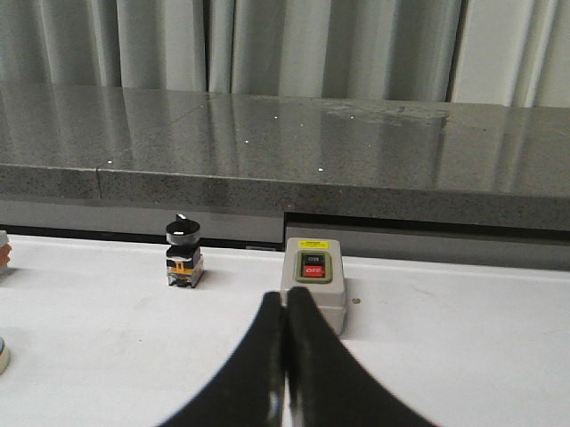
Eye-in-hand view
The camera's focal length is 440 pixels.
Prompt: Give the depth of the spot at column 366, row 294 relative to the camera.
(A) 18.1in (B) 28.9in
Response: (A) 18.1in

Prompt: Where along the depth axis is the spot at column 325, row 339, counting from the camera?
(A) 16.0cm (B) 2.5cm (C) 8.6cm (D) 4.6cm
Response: (C) 8.6cm

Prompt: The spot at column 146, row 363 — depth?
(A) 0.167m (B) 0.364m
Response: (B) 0.364m

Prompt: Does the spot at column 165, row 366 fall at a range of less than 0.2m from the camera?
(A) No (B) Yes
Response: (A) No

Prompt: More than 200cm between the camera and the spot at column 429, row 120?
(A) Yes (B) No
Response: (B) No

